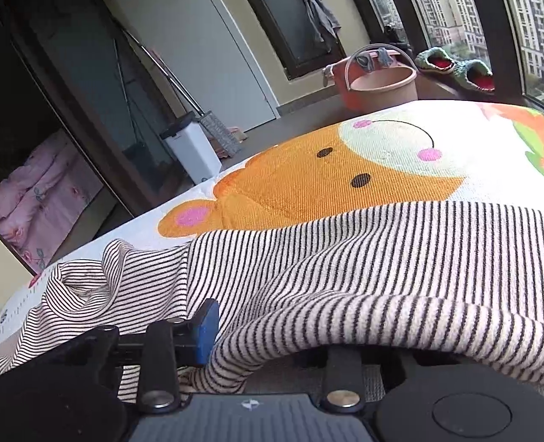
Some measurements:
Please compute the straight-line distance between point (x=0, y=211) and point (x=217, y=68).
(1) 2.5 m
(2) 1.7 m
2

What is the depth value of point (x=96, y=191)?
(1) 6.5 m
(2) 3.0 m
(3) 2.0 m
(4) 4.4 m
3

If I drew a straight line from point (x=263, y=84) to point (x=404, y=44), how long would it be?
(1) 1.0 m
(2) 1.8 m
1

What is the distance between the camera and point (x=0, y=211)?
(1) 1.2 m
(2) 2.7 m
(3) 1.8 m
1

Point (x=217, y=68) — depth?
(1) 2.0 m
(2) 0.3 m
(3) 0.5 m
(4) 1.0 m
1

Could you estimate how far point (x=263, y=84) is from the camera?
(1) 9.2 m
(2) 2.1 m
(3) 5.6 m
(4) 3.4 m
2

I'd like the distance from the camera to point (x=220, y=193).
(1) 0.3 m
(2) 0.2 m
1

